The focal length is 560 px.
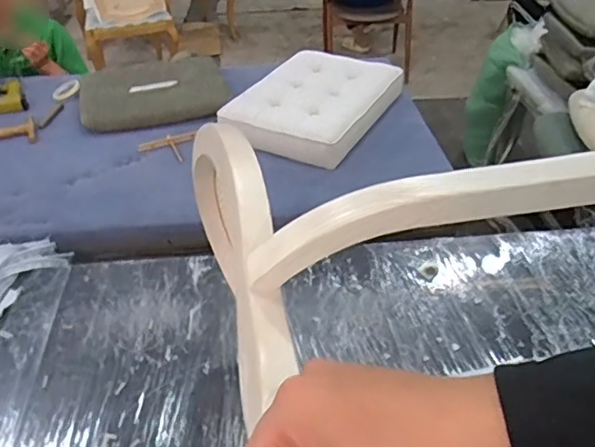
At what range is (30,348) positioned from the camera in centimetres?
105.3

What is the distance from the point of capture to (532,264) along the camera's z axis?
120.9cm

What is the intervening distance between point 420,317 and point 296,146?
0.656 meters

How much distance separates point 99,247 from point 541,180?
1.216 m

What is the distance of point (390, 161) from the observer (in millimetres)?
1613

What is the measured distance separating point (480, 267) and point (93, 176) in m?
1.027

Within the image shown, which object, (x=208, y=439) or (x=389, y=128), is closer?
(x=208, y=439)

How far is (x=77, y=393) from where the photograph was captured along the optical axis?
96.5cm

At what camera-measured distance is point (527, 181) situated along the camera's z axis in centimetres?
43.0

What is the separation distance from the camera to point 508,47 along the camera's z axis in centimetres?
257.1

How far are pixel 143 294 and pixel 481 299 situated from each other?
684 mm

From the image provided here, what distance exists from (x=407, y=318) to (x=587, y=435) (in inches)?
33.36

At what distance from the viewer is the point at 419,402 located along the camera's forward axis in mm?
270

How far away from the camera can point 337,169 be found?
1548mm

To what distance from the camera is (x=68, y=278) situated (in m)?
1.192

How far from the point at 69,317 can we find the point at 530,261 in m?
0.964

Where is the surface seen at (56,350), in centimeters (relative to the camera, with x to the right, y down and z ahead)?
(-44.4, 23.4, 103.8)

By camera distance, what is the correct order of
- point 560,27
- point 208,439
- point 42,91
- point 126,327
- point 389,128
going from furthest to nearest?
1. point 560,27
2. point 42,91
3. point 389,128
4. point 126,327
5. point 208,439

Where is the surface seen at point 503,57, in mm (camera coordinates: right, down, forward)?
(950, -767, 2591)

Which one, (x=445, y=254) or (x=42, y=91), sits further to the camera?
(x=42, y=91)

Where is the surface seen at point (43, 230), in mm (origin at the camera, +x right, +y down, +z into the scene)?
(-627, 16, 1390)

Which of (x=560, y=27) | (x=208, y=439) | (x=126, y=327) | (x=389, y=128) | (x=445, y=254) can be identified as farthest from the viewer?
(x=560, y=27)
